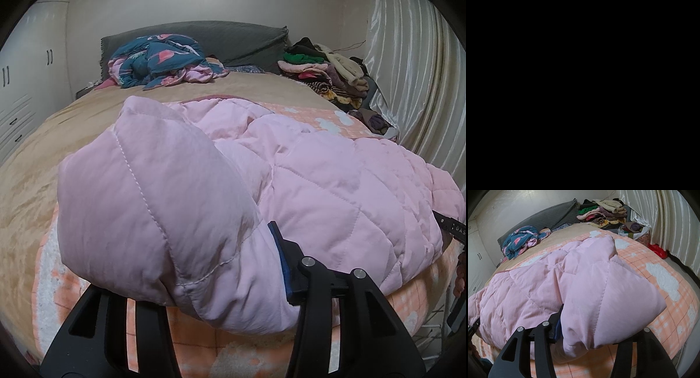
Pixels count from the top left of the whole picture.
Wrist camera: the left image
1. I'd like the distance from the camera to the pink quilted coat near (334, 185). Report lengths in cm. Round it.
12 centimetres
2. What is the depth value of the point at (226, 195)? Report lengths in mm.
81 millimetres
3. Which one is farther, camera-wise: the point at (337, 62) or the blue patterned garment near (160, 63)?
the point at (337, 62)
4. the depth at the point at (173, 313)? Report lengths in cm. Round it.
13 centimetres
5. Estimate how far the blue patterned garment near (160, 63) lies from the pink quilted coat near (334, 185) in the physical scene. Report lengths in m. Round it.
1.17 metres
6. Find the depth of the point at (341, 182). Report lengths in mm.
124 millimetres
